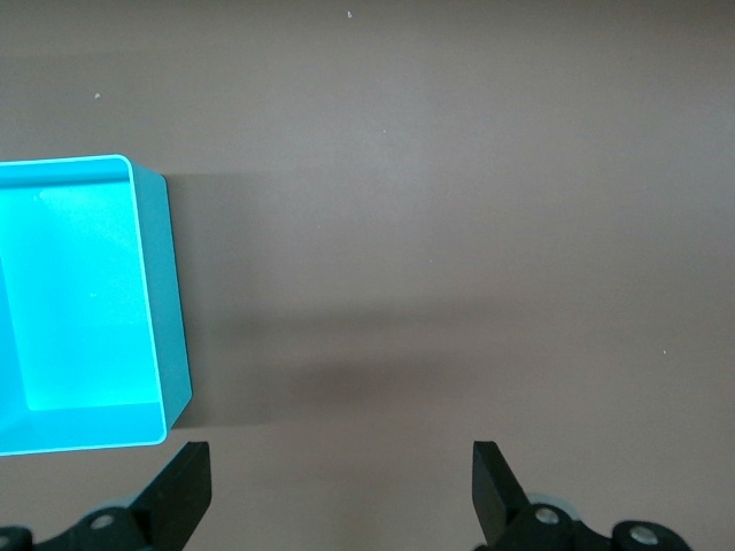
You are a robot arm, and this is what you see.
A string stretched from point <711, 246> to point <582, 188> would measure 187 mm.
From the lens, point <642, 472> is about 613 mm away.
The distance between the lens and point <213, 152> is 538 mm.
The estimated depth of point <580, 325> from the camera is 578 mm.
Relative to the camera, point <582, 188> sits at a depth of 551 mm.
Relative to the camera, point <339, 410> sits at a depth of 592 mm.
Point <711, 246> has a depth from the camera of 564 mm.
